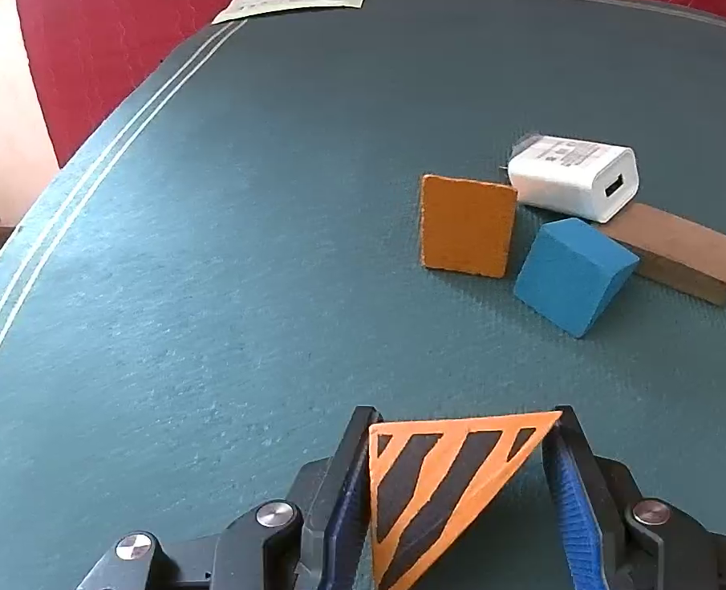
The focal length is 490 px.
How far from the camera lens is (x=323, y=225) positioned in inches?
7.83

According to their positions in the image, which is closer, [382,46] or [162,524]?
[162,524]

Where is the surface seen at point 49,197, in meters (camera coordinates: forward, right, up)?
(0.248, -0.190, 0.055)

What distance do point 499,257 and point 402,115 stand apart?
126 mm

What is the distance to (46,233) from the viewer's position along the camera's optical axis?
226 millimetres

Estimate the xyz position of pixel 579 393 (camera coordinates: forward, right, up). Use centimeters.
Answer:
(13.6, 6.4, -3.0)

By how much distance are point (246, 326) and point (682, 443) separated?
0.479 feet

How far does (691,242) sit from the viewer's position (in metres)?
0.15

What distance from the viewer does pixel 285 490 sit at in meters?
0.13

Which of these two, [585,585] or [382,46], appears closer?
[585,585]

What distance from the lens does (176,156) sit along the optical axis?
25.3cm

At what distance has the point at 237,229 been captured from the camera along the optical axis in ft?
0.67

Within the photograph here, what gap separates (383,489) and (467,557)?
39 mm

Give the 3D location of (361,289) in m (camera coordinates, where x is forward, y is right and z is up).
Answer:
(0.174, -0.001, 0.002)

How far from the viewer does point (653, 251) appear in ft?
0.50

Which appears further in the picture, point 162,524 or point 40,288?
point 40,288

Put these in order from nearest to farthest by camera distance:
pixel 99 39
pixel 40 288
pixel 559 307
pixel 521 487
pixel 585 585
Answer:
pixel 585 585 → pixel 521 487 → pixel 559 307 → pixel 40 288 → pixel 99 39

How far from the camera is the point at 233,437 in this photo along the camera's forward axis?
0.14 meters

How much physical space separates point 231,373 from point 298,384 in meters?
0.02

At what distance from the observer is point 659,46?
314mm

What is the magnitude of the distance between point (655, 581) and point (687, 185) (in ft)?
0.66

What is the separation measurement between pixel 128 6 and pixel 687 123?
2.189 feet

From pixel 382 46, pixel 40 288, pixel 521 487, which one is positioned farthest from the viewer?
pixel 382 46
